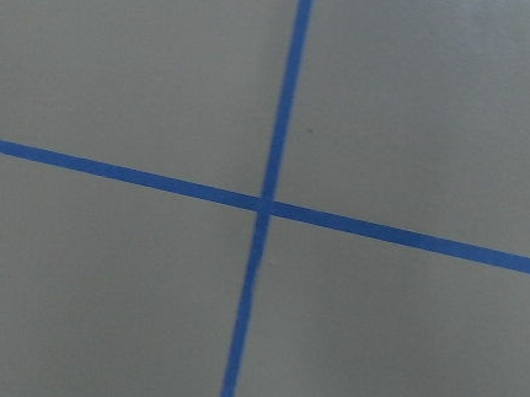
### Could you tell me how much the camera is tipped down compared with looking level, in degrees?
75 degrees

